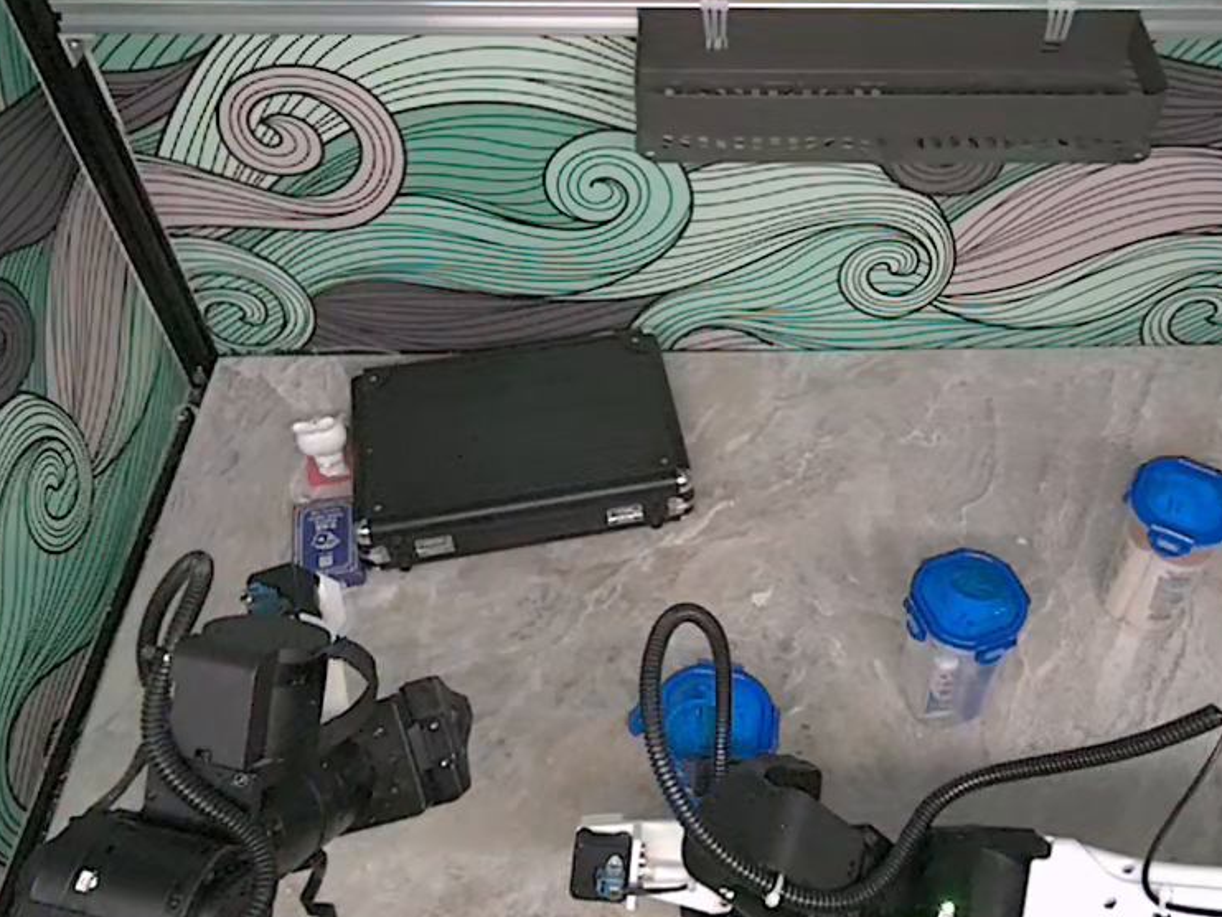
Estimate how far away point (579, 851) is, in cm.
63.2
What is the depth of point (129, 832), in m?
0.488
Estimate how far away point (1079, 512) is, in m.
1.117
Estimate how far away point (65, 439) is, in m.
1.037
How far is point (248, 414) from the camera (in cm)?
119.0
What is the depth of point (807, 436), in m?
1.173
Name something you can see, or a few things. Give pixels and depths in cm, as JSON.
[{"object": "far jar blue lid", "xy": [1186, 507], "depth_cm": 93.6}, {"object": "black ribbed case", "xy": [584, 439], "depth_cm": 106.6}, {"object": "white pink small bottle", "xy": [319, 489], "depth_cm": 112.4}]
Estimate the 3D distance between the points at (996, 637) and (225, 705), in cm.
53.7
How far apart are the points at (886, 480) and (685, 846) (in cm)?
60.7
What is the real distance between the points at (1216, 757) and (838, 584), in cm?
55.0
